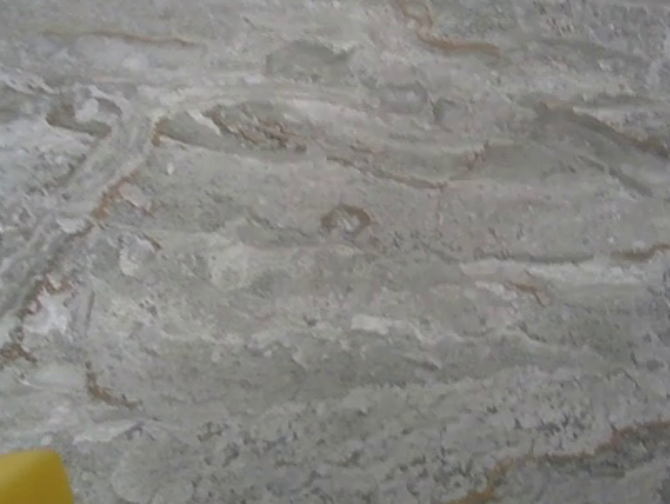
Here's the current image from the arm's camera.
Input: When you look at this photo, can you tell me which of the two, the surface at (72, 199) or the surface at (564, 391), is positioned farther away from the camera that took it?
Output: The surface at (72, 199)
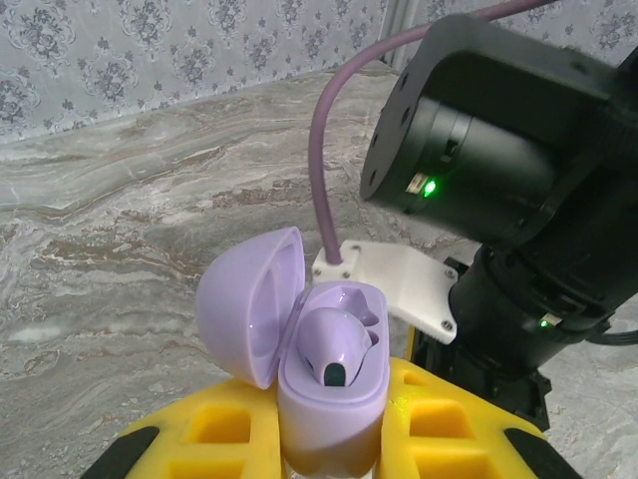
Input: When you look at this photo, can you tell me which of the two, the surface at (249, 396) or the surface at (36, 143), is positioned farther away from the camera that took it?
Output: The surface at (36, 143)
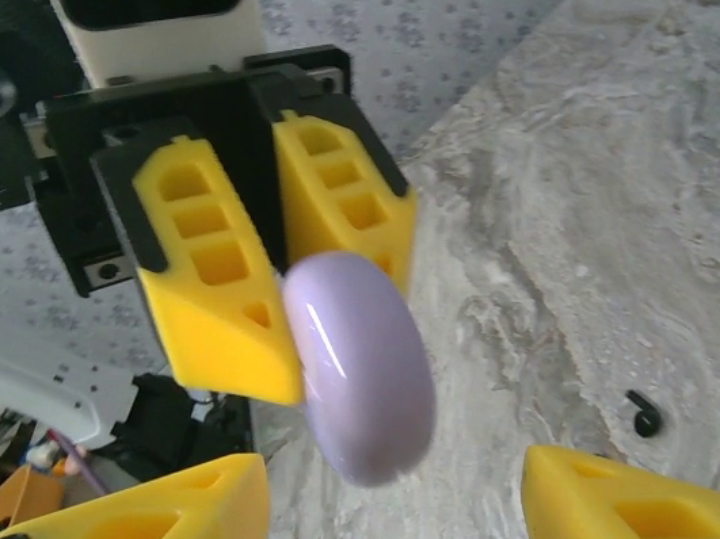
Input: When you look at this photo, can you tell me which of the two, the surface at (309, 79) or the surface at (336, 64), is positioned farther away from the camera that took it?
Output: The surface at (336, 64)
